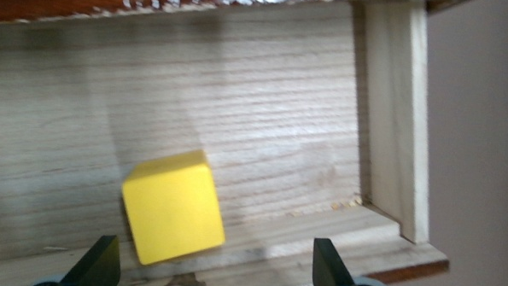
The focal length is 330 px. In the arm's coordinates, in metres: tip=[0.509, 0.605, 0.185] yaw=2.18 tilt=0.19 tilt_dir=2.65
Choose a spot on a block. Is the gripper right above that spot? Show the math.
Block: at (172, 206)
Where the gripper would land: (214, 228)
Error right in the picture ~ -0.023 m
Error up in the picture ~ 0.015 m
Picture right, in the arm's axes = (cos(yaw), sin(yaw)) = (cos(2.18), sin(2.18)) = (-0.572, 0.820)
Picture up, in the arm's axes = (-sin(yaw), cos(yaw)) = (-0.820, -0.572)
Move = error right * picture right + error up * picture up = -0.023 * (-0.572, 0.820) + 0.015 * (-0.820, -0.572) = (0.001, -0.027) m
Target = tip + move = (0.509, 0.605) + (0.001, -0.027) = (0.510, 0.578) m
Length of the move = sqrt(0.001**2 + (-0.027)**2) = 0.027 m
Lined up (within 0.02 m)? 0.027 >= 0.02, so no
